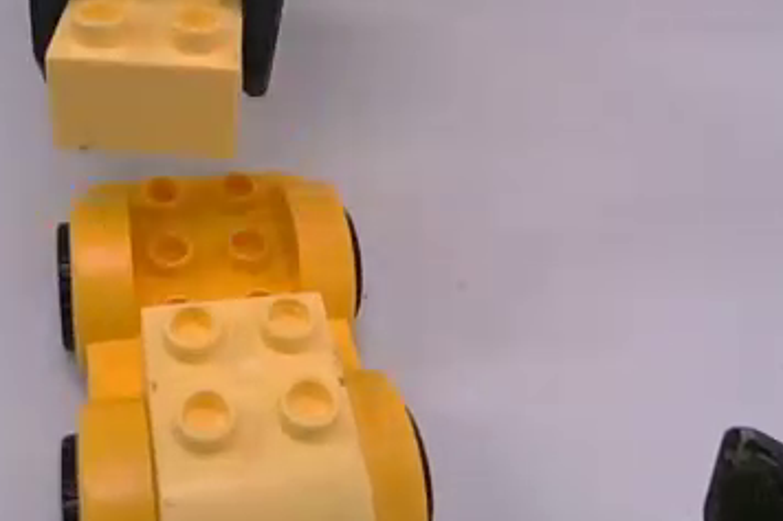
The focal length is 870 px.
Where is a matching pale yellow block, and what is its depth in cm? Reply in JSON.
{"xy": [144, 89], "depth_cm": 14.3}
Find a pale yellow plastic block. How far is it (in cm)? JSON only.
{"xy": [262, 508], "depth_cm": 12.5}
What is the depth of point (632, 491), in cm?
17.4
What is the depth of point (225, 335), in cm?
14.4
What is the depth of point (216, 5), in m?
0.15
